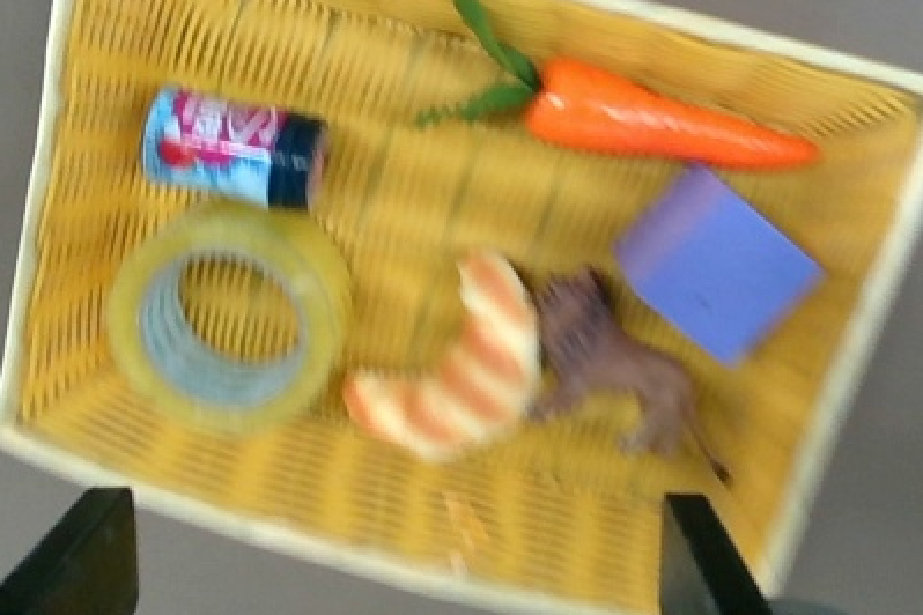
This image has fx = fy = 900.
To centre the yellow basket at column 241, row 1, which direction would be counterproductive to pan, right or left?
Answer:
Right
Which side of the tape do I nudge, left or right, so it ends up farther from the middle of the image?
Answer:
Right
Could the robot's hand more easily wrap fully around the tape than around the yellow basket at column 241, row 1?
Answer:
Yes
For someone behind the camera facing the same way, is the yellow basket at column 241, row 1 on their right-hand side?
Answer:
No
